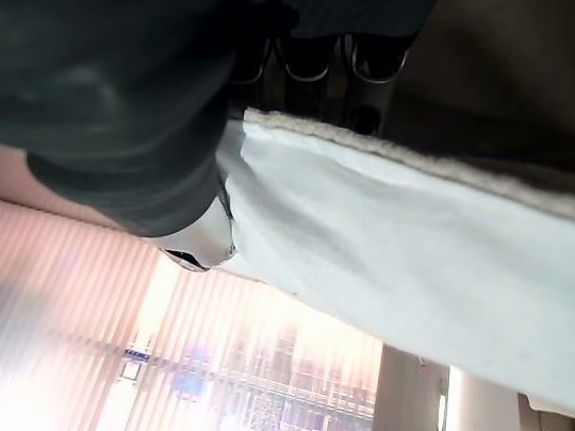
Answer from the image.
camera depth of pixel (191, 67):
7 cm.
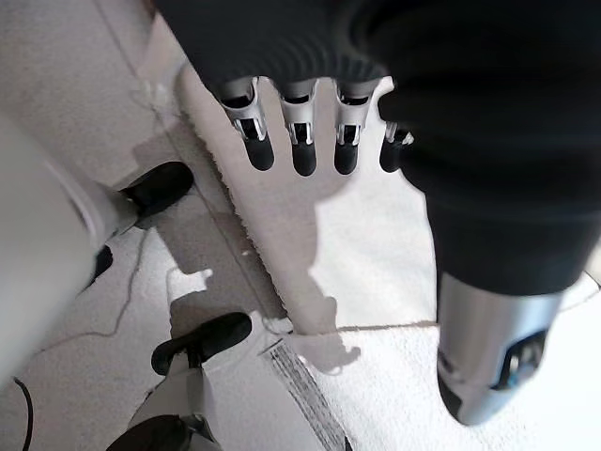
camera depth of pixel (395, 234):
38 cm.
